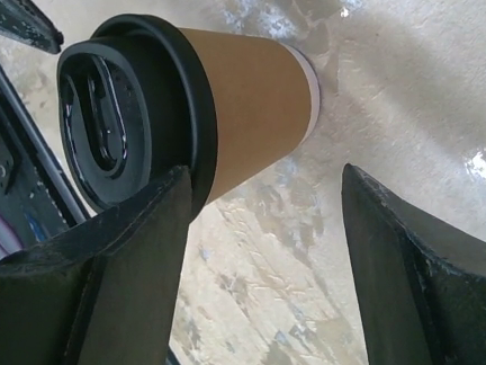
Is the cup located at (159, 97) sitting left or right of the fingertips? Left.
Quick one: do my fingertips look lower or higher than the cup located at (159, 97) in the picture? Lower.
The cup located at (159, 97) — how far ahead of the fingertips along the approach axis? 19 millimetres.
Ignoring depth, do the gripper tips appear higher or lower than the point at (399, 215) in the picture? Higher.
